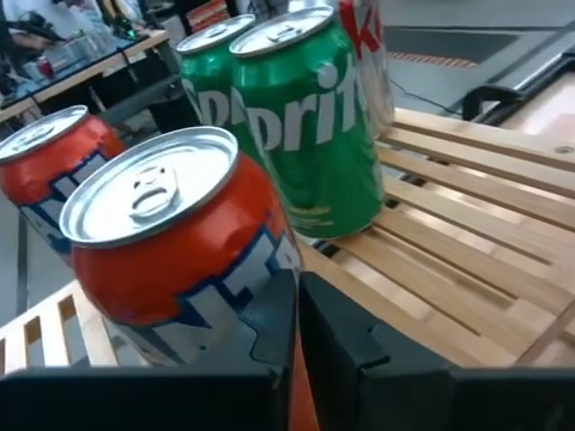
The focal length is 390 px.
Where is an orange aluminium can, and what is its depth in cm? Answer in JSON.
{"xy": [176, 228], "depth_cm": 9.9}
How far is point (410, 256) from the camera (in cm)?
21.8
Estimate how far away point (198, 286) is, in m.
0.101
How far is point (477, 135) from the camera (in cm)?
27.7
